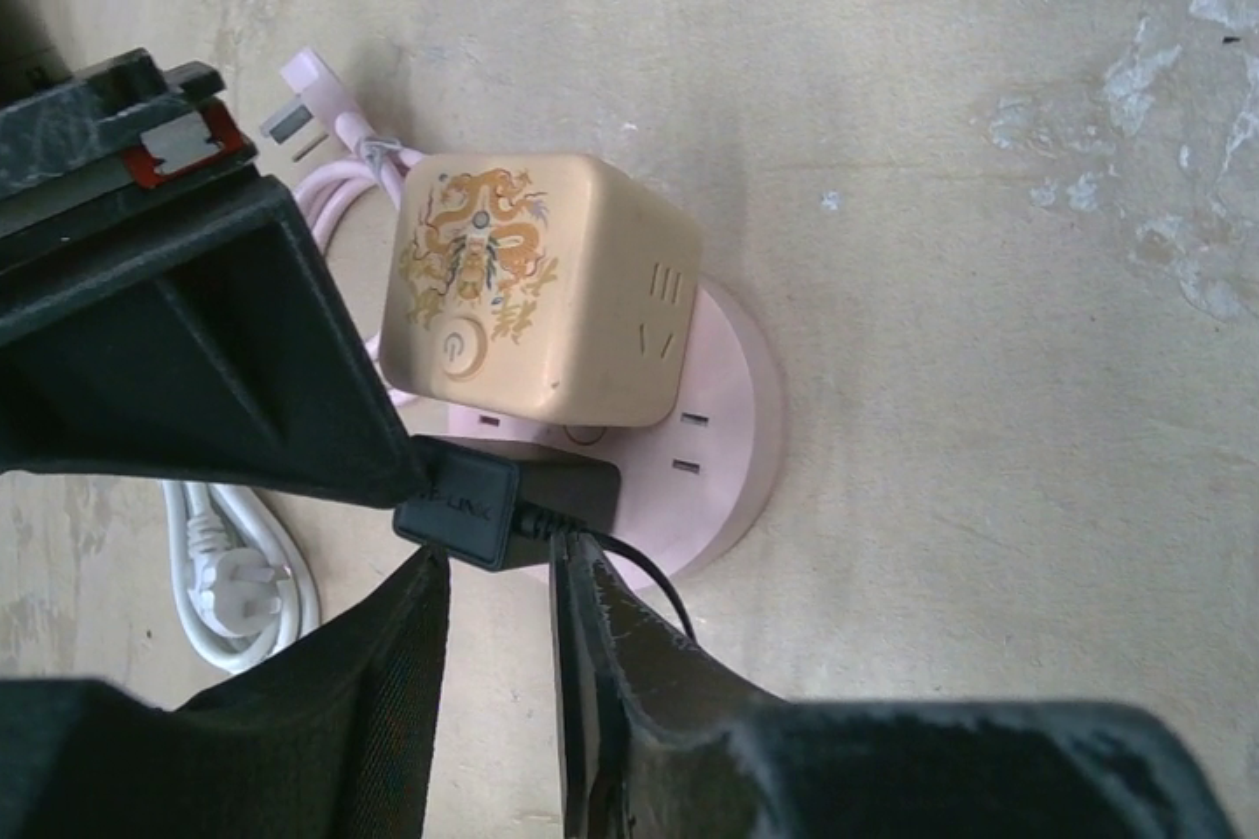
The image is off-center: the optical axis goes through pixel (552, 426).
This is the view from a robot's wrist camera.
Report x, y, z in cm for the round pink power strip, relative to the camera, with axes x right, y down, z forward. (3.8, 1.0, 20.0)
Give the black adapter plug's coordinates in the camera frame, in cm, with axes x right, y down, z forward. (-0.9, 1.4, 16.4)
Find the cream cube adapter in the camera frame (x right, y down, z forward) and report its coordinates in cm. (-0.1, -3.5, 15.4)
